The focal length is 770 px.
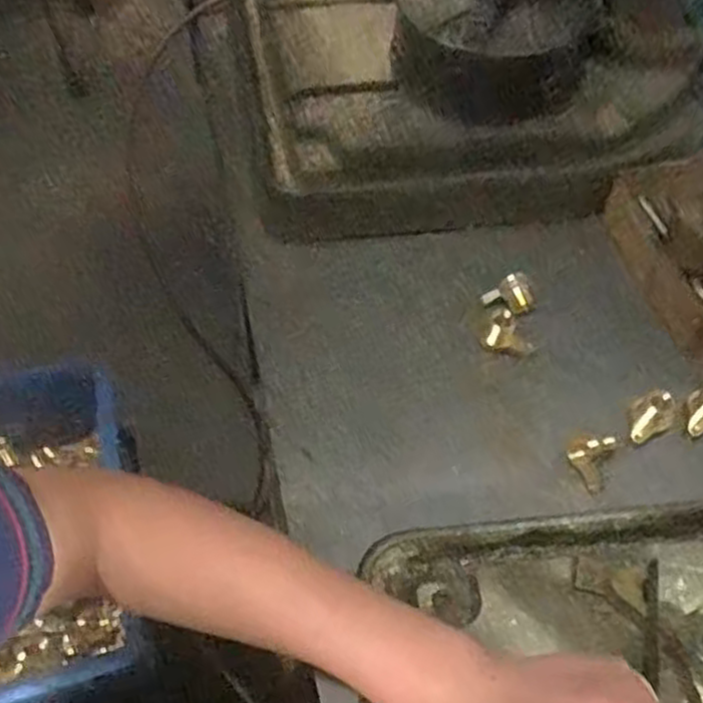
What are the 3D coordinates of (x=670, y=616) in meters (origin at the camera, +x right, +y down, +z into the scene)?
(0.172, 0.143, 0.414)

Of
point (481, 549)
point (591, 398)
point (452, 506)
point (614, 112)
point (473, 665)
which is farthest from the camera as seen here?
point (614, 112)

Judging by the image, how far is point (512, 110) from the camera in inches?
28.33

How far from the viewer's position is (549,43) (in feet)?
2.345

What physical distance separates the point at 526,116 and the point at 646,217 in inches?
5.63

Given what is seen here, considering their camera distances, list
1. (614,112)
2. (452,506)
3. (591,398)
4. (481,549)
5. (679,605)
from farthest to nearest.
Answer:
(614,112) → (591,398) → (452,506) → (481,549) → (679,605)

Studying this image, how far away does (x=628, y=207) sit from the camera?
2.434ft

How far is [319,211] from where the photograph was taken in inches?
29.25

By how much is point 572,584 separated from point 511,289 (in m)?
0.283

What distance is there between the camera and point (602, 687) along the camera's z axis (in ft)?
1.081

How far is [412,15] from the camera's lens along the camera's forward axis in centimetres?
73.2

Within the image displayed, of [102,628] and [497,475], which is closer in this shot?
[497,475]

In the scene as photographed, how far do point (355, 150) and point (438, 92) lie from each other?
93 millimetres

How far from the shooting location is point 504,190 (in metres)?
0.748

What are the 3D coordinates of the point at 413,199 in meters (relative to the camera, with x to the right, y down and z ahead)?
(0.058, -0.141, 0.747)

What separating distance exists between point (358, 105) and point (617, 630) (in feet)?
1.656

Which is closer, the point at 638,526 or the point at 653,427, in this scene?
the point at 638,526

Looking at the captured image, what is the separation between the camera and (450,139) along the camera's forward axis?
725 mm

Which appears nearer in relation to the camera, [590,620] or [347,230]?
[590,620]

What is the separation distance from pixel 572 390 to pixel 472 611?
0.834 feet

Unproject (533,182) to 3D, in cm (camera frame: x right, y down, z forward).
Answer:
(16.7, -15.5, 74.4)

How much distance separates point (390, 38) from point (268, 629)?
0.597 meters

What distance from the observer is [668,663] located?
0.403 m
